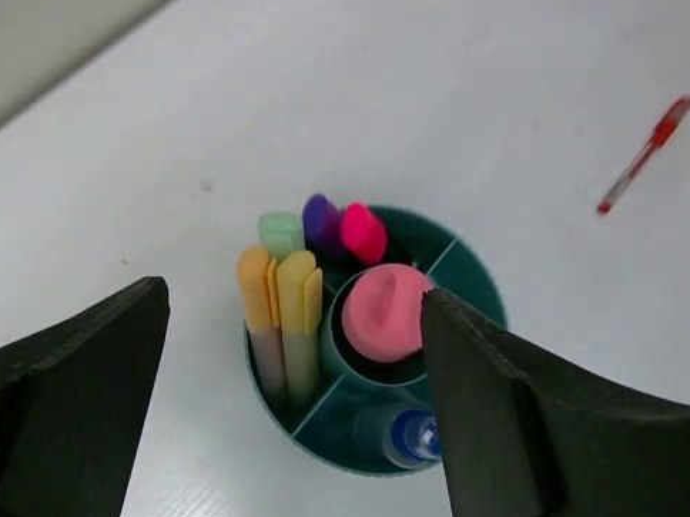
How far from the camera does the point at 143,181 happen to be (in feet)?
1.349

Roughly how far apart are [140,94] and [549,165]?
1.106 ft

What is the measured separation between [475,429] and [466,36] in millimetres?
459

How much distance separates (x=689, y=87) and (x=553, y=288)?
0.244m

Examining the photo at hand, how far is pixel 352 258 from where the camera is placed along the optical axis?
0.311 metres

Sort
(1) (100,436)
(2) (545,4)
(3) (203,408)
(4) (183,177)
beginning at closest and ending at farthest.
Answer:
(1) (100,436), (3) (203,408), (4) (183,177), (2) (545,4)

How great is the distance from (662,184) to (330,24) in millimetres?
311

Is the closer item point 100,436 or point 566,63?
point 100,436

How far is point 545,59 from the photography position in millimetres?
498

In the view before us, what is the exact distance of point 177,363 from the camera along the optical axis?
381 mm

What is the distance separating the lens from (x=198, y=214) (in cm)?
41.1

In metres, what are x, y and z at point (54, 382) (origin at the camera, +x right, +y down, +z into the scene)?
(-0.047, 0.020, 0.088)

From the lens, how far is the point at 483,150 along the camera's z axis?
46.3 centimetres

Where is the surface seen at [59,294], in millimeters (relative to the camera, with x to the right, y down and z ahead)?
(-200, 25, 380)

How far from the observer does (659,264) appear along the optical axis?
1.500 feet

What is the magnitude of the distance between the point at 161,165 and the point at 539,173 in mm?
302

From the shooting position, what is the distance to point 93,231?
39.5cm

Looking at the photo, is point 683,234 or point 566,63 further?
point 566,63

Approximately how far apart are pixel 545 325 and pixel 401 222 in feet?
0.550

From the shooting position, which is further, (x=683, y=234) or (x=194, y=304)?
(x=683, y=234)

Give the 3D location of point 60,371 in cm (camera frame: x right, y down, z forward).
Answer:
(-4.7, 1.9, 9.0)

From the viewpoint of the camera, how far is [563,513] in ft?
0.224

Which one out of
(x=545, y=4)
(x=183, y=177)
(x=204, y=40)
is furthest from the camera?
(x=545, y=4)
